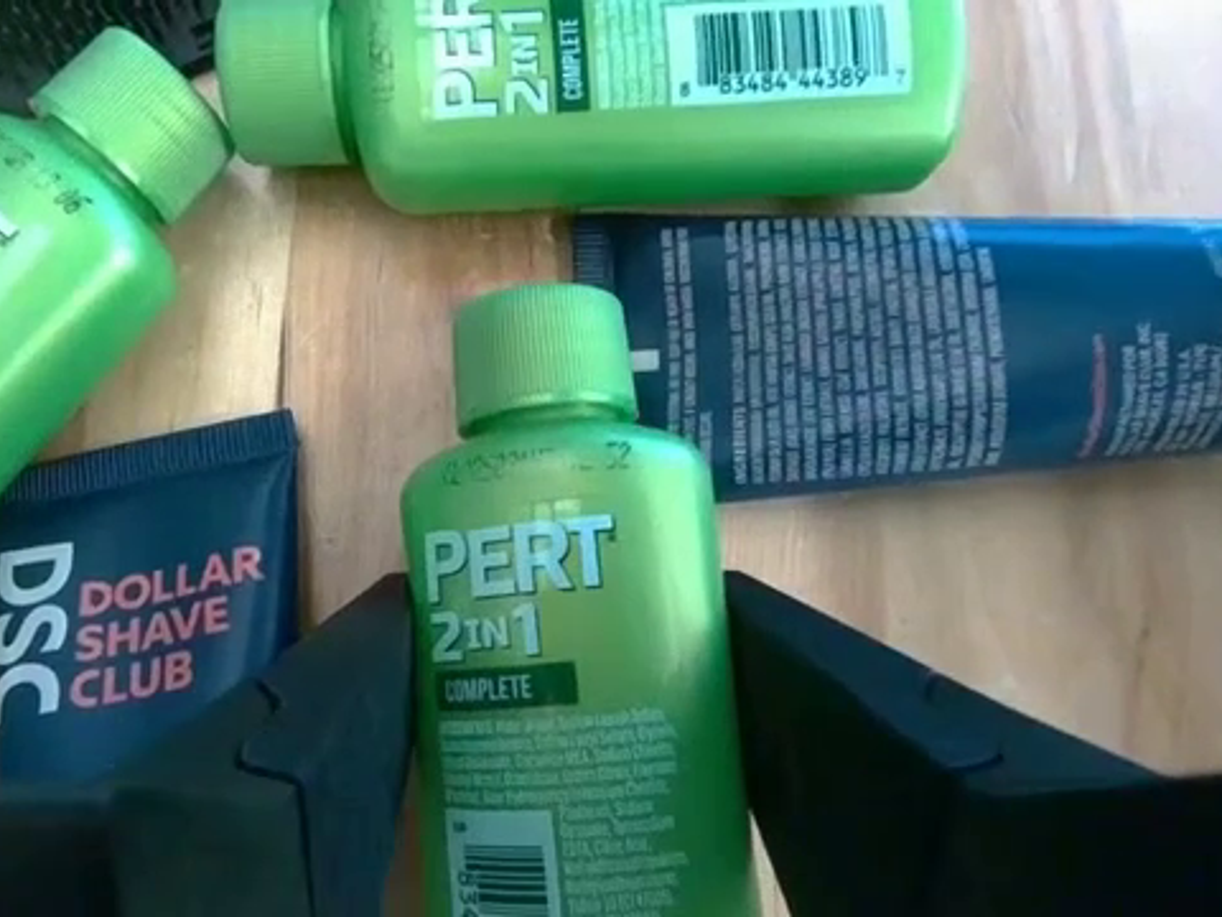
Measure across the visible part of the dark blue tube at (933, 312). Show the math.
Physical size ≈ 3.4 cm
Edges: (932, 218), (935, 478)
Apparent size = √((935 - 932)² + (478 - 218)²) = 260 px
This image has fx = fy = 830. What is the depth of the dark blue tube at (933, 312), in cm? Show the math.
Depth = focal length × physical size / apparent size = 830 × 3.4 / 260 = 10.9 cm
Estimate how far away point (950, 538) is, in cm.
11.5
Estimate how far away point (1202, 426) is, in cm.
10.2
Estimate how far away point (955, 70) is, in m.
0.107
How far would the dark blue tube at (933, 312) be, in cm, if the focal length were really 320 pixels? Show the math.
Depth = focal length × physical size / apparent size = 320 × 3.4 / 260 = 4.2 cm
